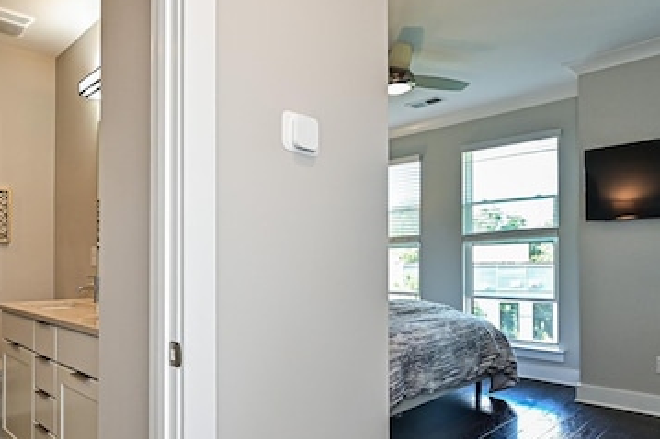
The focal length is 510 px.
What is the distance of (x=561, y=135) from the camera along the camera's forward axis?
501cm

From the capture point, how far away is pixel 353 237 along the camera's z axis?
158 centimetres

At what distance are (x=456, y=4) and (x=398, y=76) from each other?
0.52m

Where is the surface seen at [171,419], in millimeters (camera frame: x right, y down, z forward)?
(-354, 447, 1063)

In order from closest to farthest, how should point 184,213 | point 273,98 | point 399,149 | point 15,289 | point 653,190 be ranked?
point 184,213 < point 273,98 < point 15,289 < point 653,190 < point 399,149

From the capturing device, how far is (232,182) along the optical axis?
1209 mm

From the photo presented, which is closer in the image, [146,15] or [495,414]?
[146,15]

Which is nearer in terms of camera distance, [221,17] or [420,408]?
[221,17]

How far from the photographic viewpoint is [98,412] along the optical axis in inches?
60.2

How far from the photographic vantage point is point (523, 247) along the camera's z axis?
519cm

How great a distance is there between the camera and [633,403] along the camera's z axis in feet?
13.0

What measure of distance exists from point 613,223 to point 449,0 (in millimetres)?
2123

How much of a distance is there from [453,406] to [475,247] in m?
1.99

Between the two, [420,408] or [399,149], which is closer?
[420,408]

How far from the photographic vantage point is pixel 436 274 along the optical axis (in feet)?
18.6

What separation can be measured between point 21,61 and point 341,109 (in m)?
3.07

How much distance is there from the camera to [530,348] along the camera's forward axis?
16.5 feet

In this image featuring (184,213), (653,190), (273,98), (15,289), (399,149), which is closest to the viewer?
(184,213)

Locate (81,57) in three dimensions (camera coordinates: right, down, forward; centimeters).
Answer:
(-172, -111, 334)

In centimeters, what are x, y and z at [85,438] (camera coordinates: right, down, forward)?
(-90, 81, 171)

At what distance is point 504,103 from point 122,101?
453 centimetres

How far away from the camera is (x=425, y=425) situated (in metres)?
3.42

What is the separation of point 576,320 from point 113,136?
452 cm
